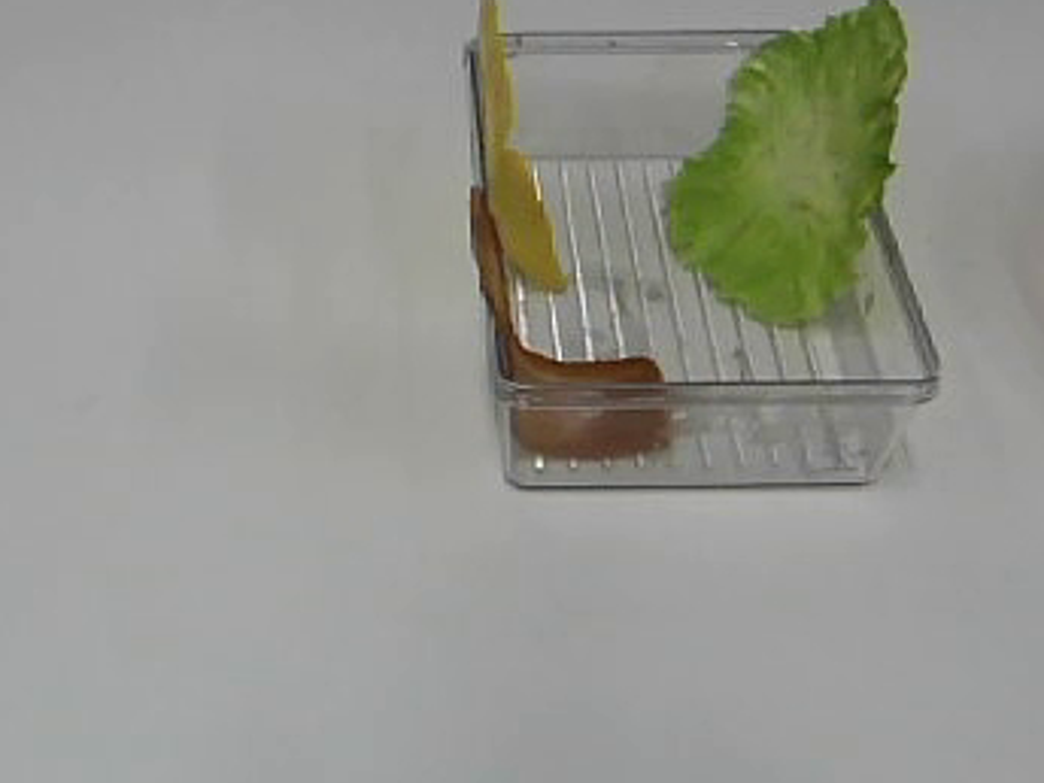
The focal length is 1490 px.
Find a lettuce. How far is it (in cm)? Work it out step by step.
Pixel: (787, 159)
Edge pixels: (739, 309), (835, 14)
Span in pixels = sqrt((835 - 739)^2 + (309 - 14)^2) = 310 px
True span ≈ 10.0 cm
Distance from the camera = focal length * true span / span in pixels = 1490 * 10.0 / 310 = 48.1 cm
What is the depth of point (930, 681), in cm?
43.0
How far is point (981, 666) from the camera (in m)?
0.433
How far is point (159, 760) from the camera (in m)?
0.404
